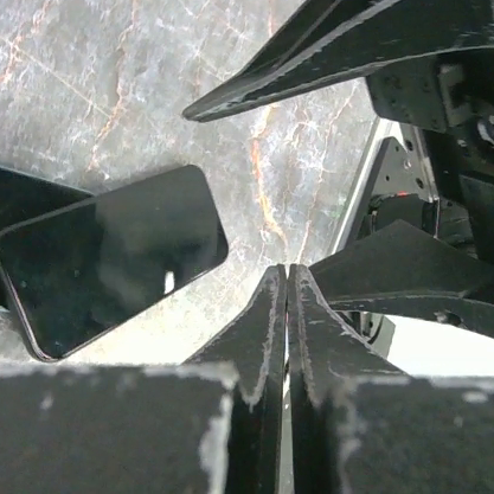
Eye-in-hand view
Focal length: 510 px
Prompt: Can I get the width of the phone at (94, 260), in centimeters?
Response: 7.1cm

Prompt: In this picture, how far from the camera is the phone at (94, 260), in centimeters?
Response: 28.5cm

